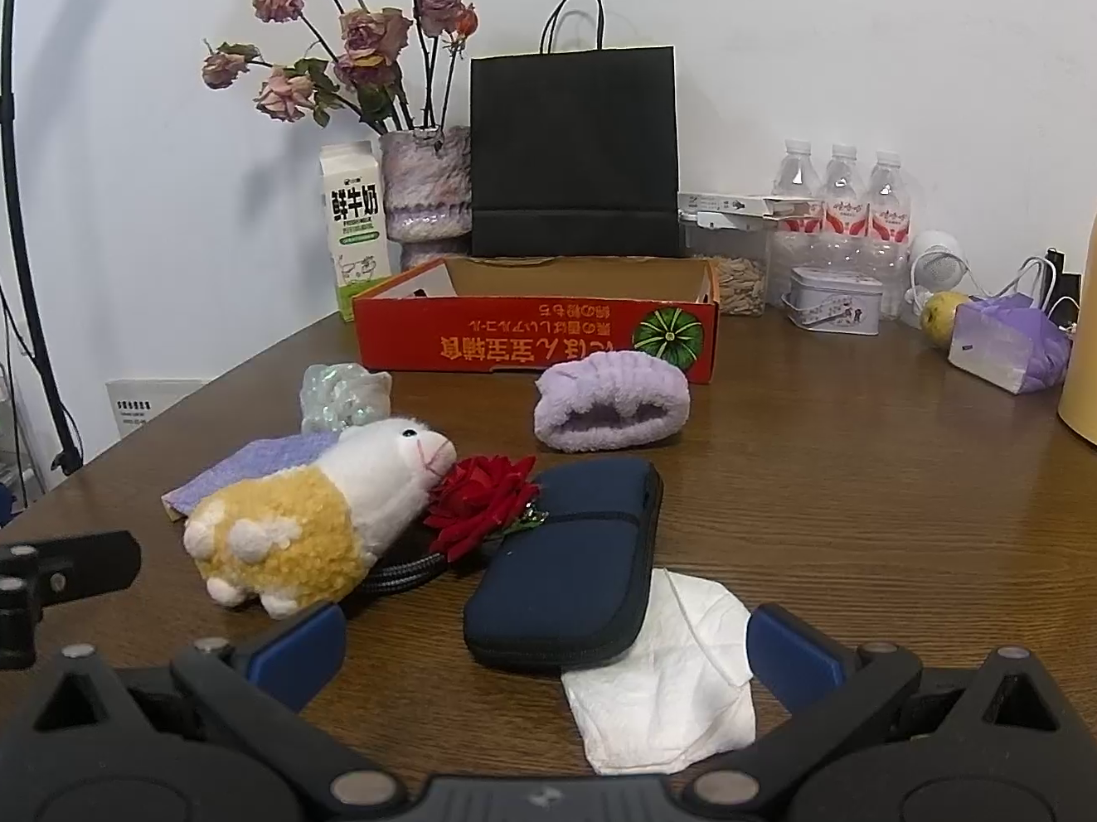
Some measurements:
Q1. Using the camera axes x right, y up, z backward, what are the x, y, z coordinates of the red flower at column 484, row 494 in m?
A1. (-0.029, -0.015, -0.271)

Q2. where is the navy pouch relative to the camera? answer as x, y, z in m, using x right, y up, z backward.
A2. (0.002, -0.052, -0.230)

